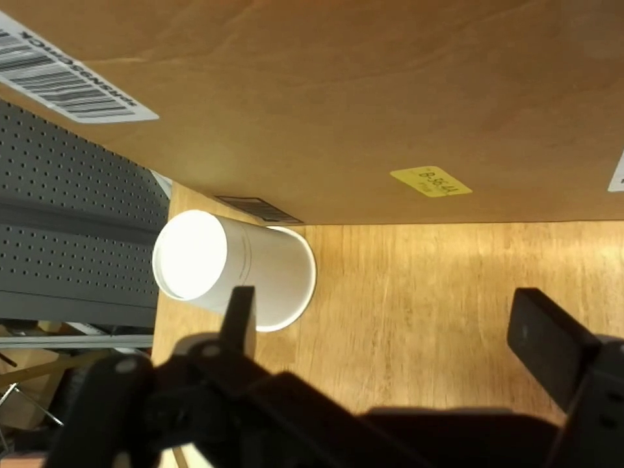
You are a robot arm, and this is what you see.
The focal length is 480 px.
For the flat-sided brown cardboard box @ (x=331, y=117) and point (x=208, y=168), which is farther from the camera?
Point (x=208, y=168) is deeper.
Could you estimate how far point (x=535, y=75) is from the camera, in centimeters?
About 14.5 cm.
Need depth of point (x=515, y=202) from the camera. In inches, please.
Somewhere near 10.8 in.
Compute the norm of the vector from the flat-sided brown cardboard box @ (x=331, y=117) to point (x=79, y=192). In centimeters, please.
About 95.8 cm, straight-line.
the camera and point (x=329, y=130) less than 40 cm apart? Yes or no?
yes
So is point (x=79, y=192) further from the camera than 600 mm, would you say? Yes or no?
yes
